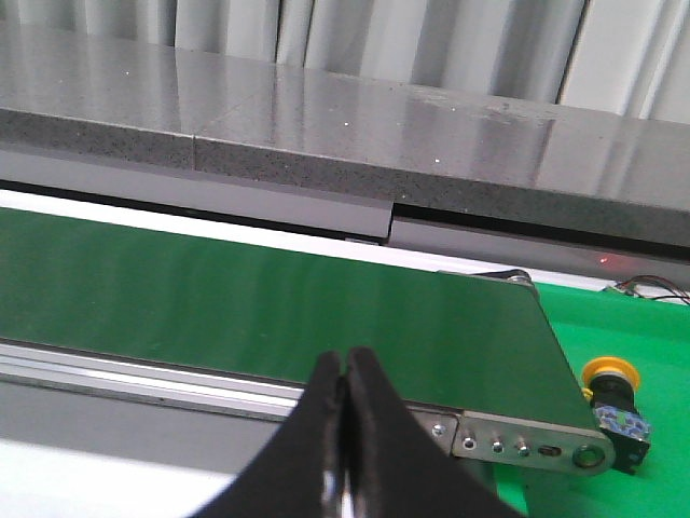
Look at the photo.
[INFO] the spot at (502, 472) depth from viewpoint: 29.4cm
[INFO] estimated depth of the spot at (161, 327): 30.9cm
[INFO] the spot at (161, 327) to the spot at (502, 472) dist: 20.8cm
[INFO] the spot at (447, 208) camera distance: 57.5cm
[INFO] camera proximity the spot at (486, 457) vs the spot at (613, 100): the spot at (486, 457)
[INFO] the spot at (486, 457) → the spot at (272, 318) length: 14.5cm
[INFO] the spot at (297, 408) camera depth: 8.8cm
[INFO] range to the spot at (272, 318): 33.1cm
